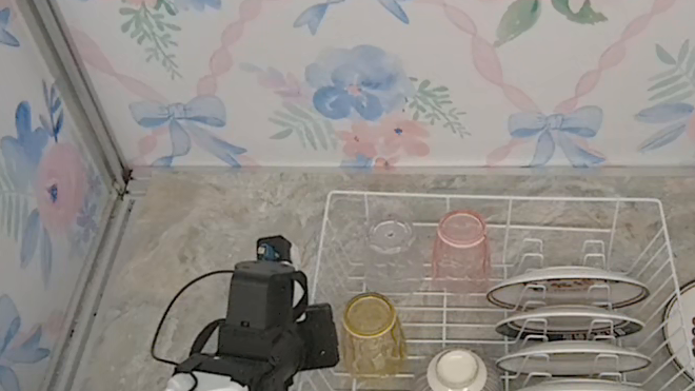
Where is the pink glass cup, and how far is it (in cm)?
(467, 261), 101.8 cm
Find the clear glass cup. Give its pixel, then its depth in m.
(394, 233), 1.018 m
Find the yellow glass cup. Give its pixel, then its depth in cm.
(377, 337), 91.7 cm
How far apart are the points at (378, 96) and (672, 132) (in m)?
0.454
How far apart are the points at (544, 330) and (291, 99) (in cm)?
51.2
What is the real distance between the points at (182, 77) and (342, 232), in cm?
31.8
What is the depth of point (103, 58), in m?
1.105
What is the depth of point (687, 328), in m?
1.044
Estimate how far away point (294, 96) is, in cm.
115.5
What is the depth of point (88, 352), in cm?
103.9
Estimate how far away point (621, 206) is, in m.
1.193
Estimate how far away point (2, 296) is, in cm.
95.8
